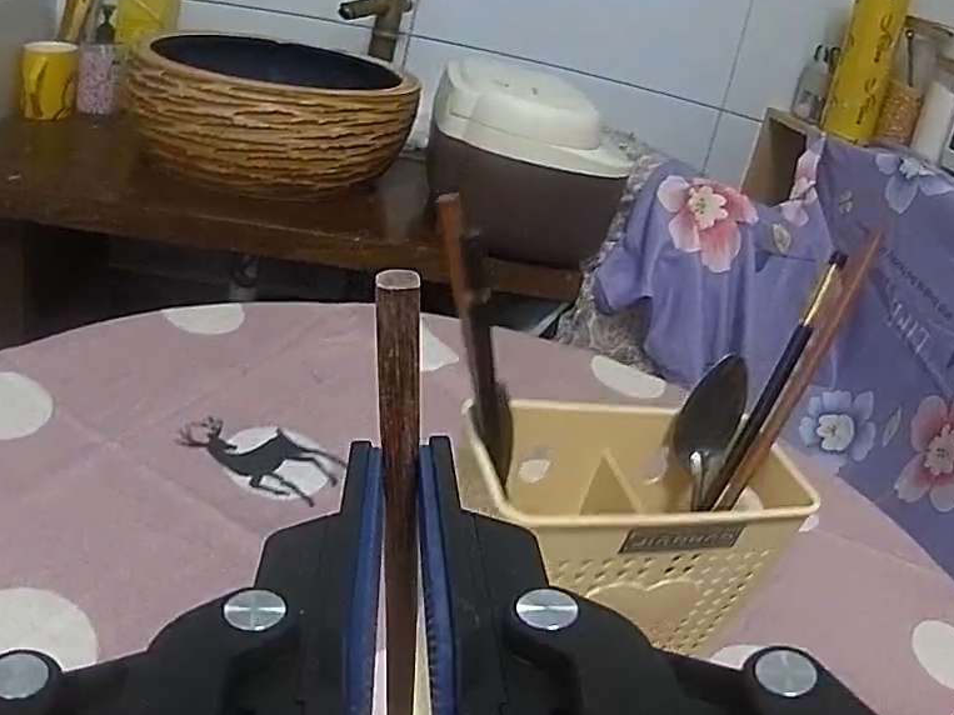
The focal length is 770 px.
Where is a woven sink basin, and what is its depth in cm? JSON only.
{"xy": [275, 116], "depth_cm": 81.0}
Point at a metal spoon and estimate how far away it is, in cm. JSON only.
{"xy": [707, 416], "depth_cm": 30.8}
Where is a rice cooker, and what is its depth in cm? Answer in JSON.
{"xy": [525, 154], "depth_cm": 79.4}
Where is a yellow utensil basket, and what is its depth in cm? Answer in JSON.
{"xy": [650, 554], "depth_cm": 25.3}
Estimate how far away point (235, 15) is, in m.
1.165
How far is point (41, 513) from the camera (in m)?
0.376
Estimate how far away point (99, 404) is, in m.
0.476
